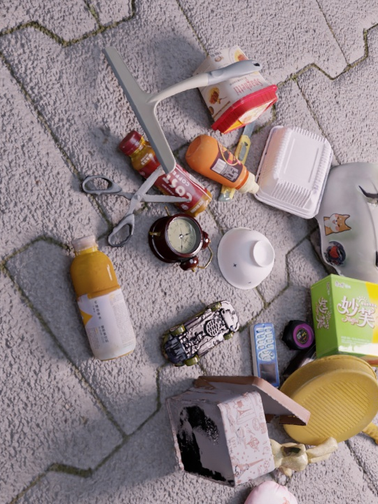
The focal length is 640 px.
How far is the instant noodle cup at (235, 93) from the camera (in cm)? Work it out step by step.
Edge pixels: (221, 49), (251, 122)
Real size ≈ 14.4 cm
Size in pixels = sqrt((251 - 221)^2 + (122 - 49)^2) = 79 px
Depth = focal length * real size / size in pixels = 640 * 14.4 / 79 = 116.7 cm
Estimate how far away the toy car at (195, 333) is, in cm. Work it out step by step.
Edge pixels: (163, 356), (236, 312)
Real size ≈ 14.5 cm
Size in pixels = sqrt((236 - 163)^2 + (356 - 312)^2) = 85 px
Depth = focal length * real size / size in pixels = 640 * 14.5 / 85 = 109.2 cm
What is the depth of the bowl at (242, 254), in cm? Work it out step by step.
Edge pixels: (245, 227), (245, 289)
Real size ≈ 11.4 cm
Size in pixels = 289 - 227 = 62 px
Depth = focal length * real size / size in pixels = 640 * 11.4 / 62 = 117.7 cm
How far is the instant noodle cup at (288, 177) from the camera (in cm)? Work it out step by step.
Edge pixels: (305, 129), (282, 210)
Real size ≈ 16.4 cm
Size in pixels = sqrt((305 - 282)^2 + (210 - 129)^2) = 84 px
Depth = focal length * real size / size in pixels = 640 * 16.4 / 84 = 125.0 cm
